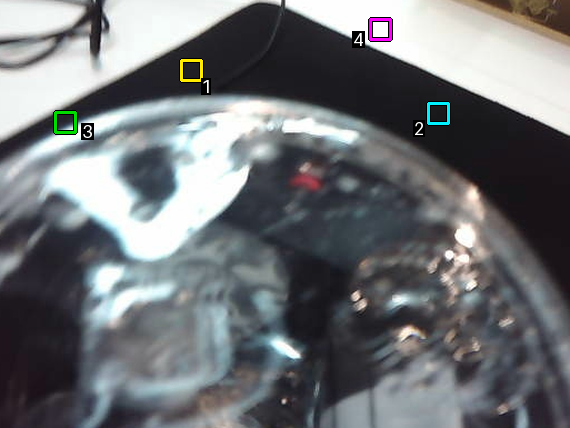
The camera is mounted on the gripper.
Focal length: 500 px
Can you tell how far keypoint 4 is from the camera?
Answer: 36 centimetres
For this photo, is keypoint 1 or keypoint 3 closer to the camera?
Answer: Keypoint 3
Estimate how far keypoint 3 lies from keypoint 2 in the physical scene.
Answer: 20 centimetres
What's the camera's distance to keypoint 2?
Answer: 29 centimetres
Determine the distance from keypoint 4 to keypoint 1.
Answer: 16 centimetres
